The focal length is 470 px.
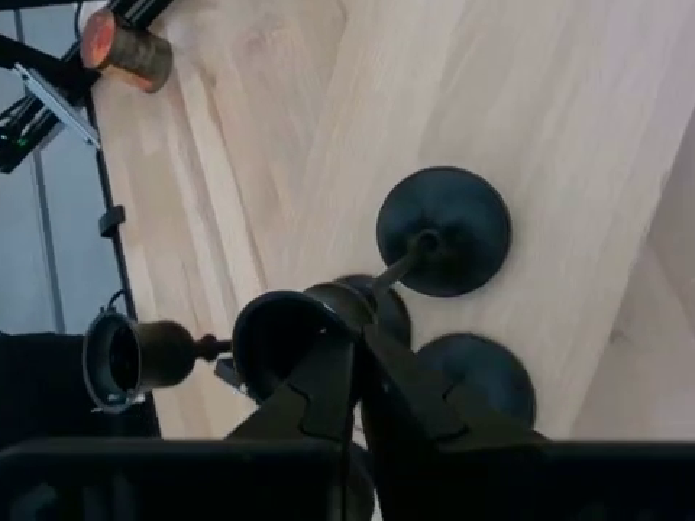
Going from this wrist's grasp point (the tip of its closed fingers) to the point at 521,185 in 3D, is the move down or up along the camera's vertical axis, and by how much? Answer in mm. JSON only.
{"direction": "up", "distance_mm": 58}

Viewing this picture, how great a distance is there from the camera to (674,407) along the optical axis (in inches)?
13.15

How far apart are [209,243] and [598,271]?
45.1cm

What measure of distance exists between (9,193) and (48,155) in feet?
1.652

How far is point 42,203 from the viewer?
2649 mm

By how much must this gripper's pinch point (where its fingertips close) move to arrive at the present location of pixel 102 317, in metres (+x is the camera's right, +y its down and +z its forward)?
(-0.083, 0.000, 0.040)

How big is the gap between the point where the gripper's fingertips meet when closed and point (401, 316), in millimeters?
167

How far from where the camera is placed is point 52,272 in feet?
8.243

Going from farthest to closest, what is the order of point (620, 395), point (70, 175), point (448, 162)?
point (70, 175) > point (620, 395) > point (448, 162)

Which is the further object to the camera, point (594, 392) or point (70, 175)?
point (70, 175)

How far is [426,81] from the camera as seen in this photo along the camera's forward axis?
0.283 meters

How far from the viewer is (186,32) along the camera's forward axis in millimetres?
629

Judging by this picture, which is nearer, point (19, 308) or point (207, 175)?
point (207, 175)

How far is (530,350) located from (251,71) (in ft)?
1.538

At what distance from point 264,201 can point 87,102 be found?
17.45 inches

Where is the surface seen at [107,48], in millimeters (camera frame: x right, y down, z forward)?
(-303, -268, 564)

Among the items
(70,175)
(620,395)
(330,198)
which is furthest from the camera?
(70,175)

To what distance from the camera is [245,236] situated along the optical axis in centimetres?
54.3

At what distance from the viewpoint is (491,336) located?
0.831ft

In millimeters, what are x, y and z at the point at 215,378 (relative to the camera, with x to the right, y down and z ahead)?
(-160, 142, 549)

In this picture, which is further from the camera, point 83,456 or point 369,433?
point 369,433

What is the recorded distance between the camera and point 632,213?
0.227 meters

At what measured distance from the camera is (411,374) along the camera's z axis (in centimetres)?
7.8

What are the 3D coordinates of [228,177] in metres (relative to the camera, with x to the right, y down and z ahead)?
(-0.148, -0.102, 0.565)

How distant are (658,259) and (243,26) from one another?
50.5 cm

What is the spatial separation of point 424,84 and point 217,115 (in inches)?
14.83

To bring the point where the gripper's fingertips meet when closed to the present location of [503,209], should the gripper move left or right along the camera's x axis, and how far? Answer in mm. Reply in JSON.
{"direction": "right", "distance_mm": 77}
